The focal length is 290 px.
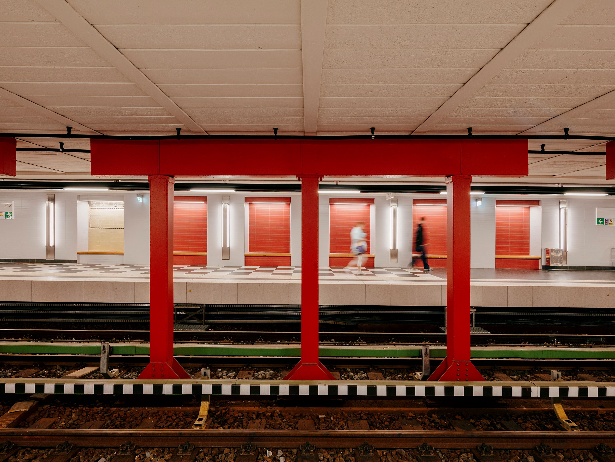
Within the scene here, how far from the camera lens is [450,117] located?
11.8ft

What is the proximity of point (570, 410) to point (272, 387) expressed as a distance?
408 cm

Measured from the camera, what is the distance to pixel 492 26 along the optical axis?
1.95 meters

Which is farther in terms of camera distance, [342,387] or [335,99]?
[342,387]

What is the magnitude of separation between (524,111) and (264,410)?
16.2 feet

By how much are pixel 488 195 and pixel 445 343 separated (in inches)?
351

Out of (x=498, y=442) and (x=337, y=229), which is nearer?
(x=498, y=442)

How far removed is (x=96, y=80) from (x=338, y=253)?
10832 mm

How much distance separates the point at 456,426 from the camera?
11.9ft

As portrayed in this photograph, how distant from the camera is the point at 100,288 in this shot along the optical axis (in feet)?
26.3

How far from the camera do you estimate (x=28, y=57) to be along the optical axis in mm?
2307

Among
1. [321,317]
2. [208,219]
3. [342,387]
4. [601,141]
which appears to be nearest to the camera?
[342,387]

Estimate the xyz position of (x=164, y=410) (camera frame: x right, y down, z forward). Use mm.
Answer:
(-1936, 2439, 3934)

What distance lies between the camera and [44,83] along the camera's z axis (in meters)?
2.74

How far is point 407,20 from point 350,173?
91.7 inches

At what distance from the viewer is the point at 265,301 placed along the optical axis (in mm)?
7816

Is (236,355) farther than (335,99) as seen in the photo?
Yes

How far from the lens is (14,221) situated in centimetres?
1288

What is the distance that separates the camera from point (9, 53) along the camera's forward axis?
7.36ft

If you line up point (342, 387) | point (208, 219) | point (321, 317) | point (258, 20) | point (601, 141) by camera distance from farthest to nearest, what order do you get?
point (208, 219) > point (321, 317) > point (601, 141) > point (342, 387) > point (258, 20)

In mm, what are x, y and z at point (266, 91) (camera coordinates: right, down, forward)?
(-413, -1406, 2920)

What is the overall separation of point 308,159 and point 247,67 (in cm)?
181

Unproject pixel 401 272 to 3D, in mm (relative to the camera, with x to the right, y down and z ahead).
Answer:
(3591, 1572, 11117)
